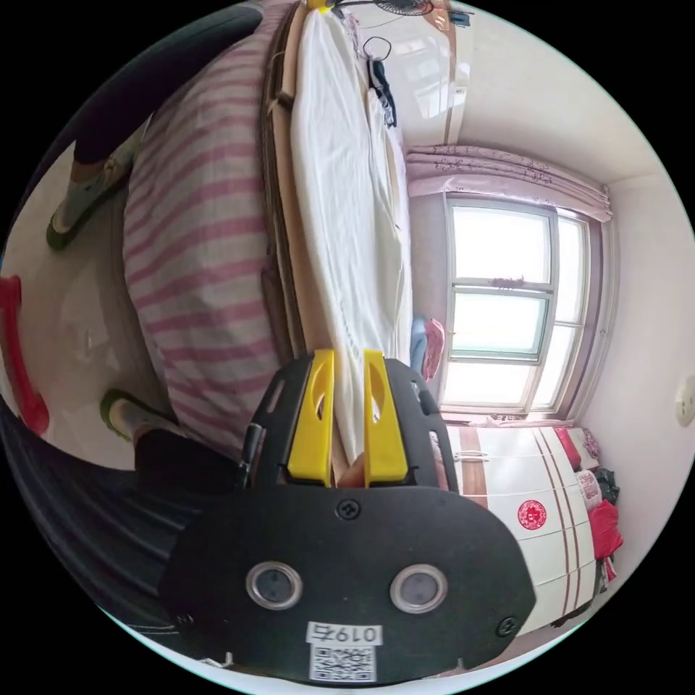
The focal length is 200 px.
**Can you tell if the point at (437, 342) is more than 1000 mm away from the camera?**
Yes

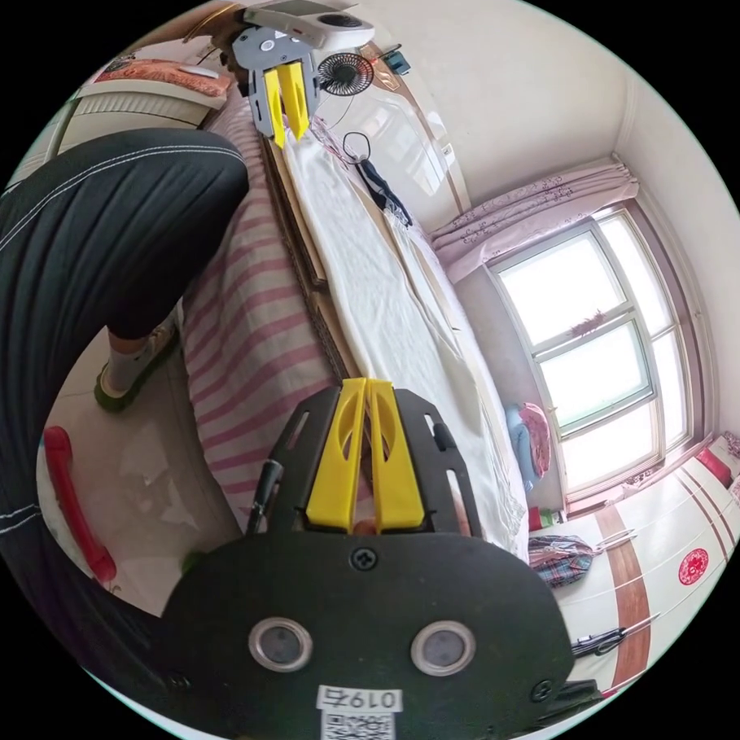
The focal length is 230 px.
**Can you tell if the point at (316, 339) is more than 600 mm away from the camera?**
No

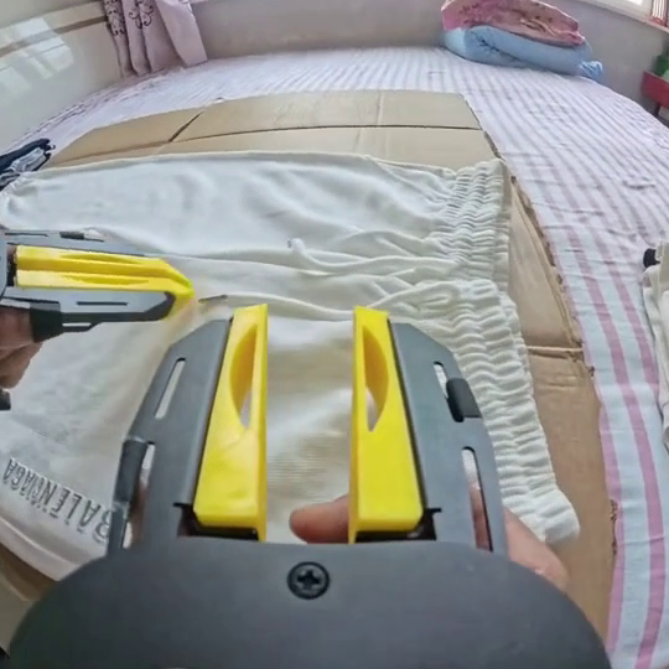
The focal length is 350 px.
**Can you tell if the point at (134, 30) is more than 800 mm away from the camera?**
Yes

